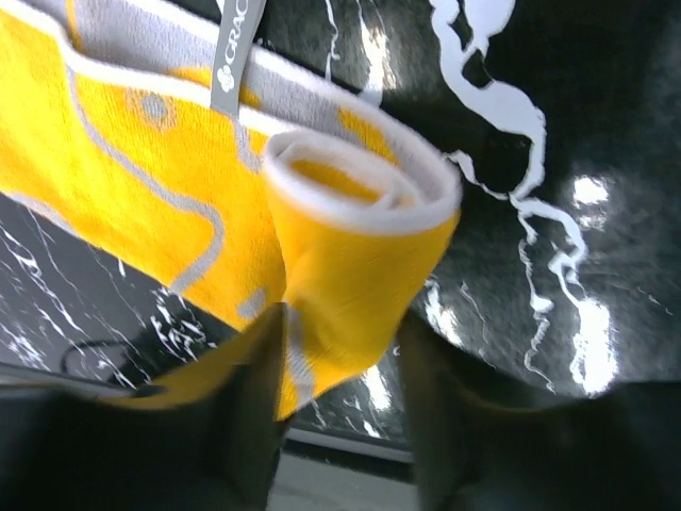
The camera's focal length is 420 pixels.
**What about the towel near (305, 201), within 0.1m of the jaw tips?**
Yes

